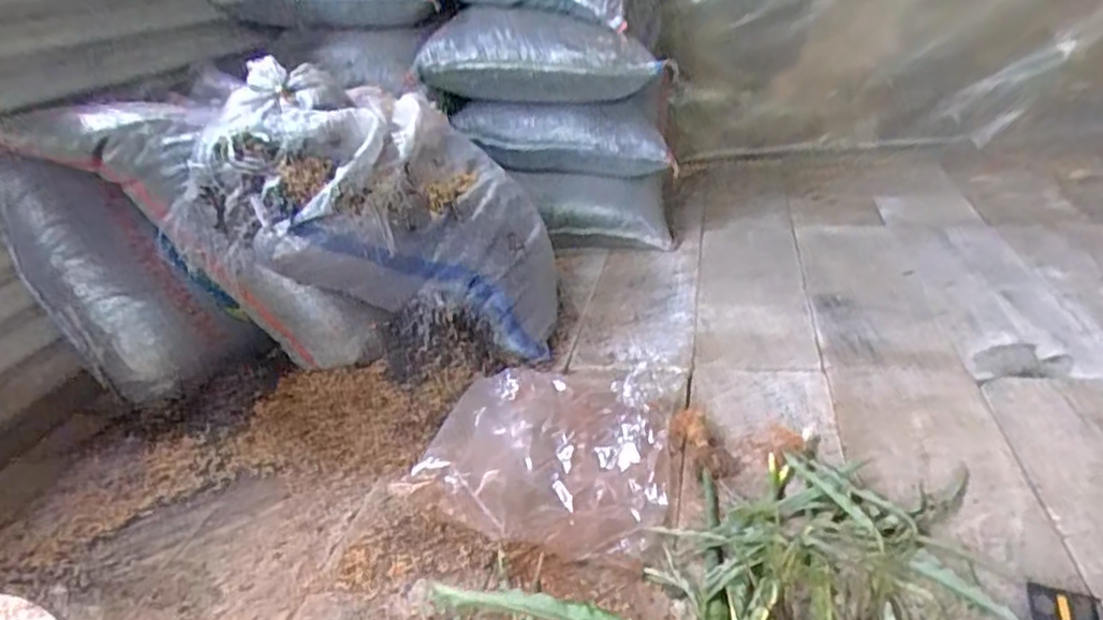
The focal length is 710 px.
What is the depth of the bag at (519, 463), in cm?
96.7
